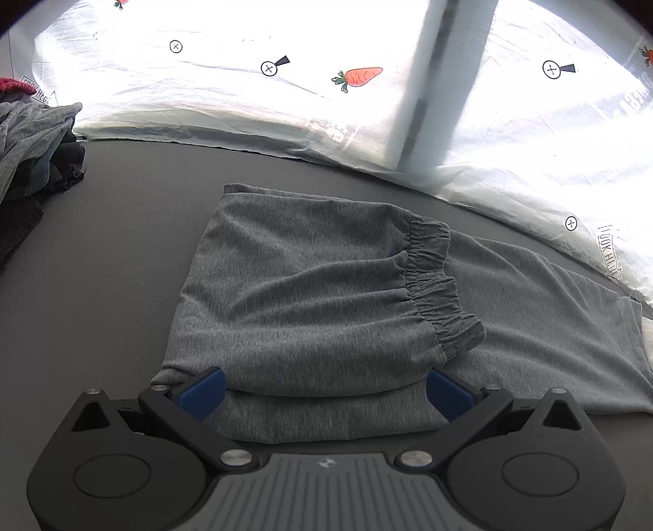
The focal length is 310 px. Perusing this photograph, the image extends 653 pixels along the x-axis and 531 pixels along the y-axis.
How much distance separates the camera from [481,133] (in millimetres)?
349

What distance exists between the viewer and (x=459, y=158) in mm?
390

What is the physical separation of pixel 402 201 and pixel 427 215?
0.041m

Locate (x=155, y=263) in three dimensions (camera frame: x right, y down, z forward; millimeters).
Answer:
(-176, -36, 281)

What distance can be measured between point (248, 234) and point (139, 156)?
1.110ft

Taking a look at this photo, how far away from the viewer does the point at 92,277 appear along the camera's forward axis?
0.840 feet

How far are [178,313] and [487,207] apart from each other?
460 millimetres

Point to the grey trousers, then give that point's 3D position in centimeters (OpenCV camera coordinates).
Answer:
[310, 294], at (-1.2, -0.3, 26.1)

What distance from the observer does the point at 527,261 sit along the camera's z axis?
0.342 metres

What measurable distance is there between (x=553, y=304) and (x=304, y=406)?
34.6cm

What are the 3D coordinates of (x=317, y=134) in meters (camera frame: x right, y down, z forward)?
(-0.013, -0.267, 0.448)

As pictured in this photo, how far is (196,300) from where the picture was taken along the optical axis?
24.7 cm

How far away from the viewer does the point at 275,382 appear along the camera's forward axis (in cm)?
19.0

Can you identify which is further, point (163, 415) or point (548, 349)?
point (548, 349)

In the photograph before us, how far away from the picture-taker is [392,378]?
0.213 meters

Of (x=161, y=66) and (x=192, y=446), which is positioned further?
(x=161, y=66)

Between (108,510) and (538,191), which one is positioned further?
(538,191)

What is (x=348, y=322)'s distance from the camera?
0.252 m
